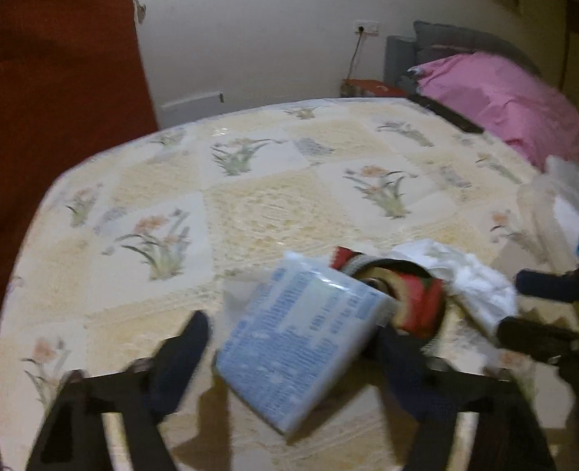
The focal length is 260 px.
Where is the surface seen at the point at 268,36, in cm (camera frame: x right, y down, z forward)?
(-12.9, -120.9, 119.9)

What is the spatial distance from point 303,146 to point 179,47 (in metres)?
1.502

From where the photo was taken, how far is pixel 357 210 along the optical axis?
200 mm

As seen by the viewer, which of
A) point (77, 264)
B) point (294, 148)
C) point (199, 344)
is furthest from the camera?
point (294, 148)

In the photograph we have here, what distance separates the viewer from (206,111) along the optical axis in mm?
1457

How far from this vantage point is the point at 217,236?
18.3 centimetres

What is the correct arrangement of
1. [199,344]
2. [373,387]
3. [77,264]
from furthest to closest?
[77,264]
[373,387]
[199,344]

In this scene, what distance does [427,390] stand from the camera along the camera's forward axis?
5.9 cm

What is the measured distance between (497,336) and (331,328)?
9.4 centimetres

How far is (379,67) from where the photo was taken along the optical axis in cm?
143.1

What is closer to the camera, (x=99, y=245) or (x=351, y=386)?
(x=351, y=386)

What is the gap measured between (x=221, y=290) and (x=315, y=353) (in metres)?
0.080

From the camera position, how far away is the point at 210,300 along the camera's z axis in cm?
14.8

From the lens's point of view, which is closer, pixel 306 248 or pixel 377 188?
pixel 306 248

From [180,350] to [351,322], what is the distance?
6.5 cm

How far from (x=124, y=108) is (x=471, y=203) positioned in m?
1.284

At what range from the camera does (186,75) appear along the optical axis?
1.267 metres

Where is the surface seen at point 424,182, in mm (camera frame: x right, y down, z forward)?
(136, -54, 229)

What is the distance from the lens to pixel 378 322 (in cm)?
9.4

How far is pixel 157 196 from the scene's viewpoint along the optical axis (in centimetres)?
22.1

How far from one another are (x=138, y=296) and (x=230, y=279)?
0.220 feet

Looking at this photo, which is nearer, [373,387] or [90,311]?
[373,387]

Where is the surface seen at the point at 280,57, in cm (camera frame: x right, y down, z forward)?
(-5.6, -111.0, 131.5)
